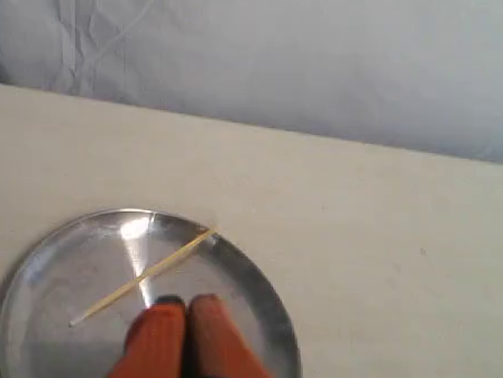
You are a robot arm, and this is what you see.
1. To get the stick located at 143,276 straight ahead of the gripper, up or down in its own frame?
Down.
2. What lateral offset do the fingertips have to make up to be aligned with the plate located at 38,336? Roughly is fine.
Left: 5 inches.
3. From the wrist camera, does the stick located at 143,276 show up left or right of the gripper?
Left.
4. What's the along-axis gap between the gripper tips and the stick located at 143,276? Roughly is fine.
14 inches.
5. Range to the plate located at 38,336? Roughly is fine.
18 inches.
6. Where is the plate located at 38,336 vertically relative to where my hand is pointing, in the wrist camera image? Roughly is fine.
Down: 8 inches.
